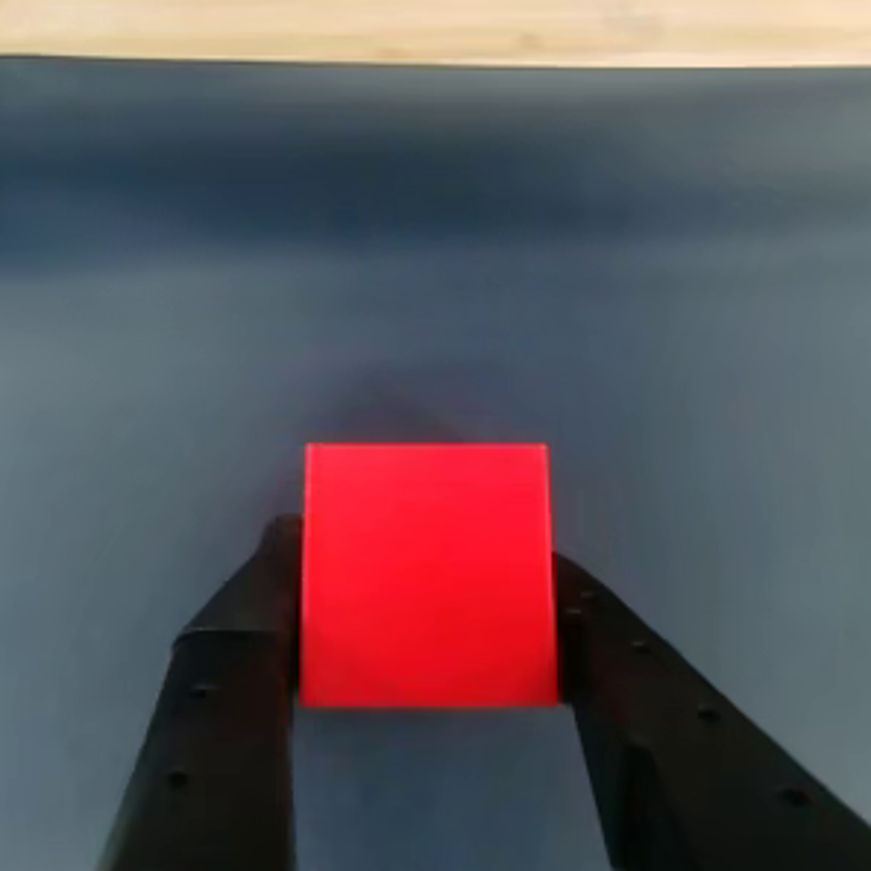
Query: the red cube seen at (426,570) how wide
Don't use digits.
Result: Four centimetres
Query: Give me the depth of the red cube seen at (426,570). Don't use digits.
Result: Ten centimetres
